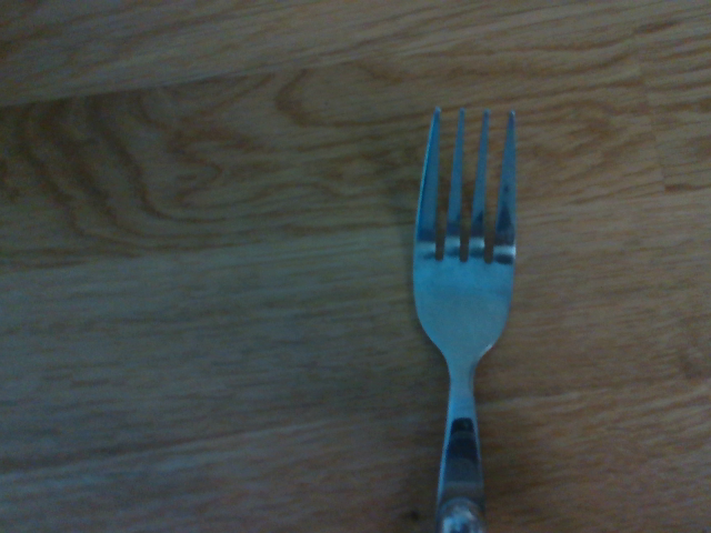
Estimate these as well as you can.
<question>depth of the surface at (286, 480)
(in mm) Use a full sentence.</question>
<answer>Measured from the camera, the surface at (286, 480) is 176 mm away.</answer>
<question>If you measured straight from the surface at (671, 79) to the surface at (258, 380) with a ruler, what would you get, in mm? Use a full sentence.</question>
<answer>Between the surface at (671, 79) and the surface at (258, 380), the distance is 142 mm.</answer>
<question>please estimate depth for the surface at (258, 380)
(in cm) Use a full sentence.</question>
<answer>From where the picture was taken, the surface at (258, 380) is about 18.1 cm away.</answer>
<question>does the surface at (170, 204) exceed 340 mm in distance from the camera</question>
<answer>no</answer>
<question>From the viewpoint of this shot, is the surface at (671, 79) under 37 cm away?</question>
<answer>yes</answer>
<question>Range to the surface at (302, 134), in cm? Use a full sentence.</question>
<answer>The surface at (302, 134) has a depth from the camera of 19.4 cm.</answer>
